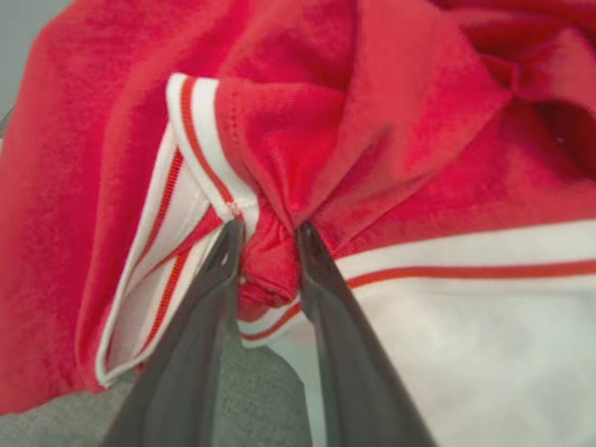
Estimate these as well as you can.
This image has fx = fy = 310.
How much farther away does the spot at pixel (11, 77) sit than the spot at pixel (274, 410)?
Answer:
322 mm
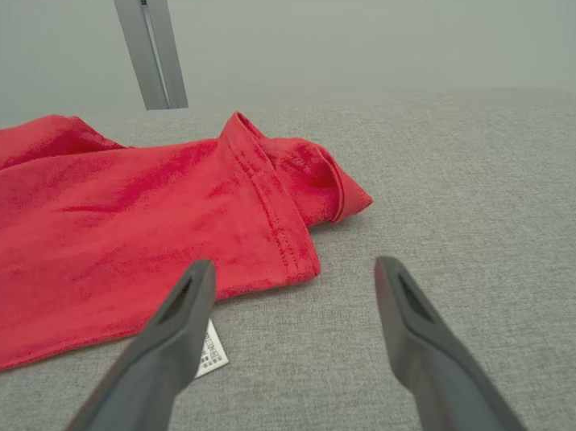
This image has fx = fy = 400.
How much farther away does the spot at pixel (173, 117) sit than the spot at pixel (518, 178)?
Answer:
101 mm
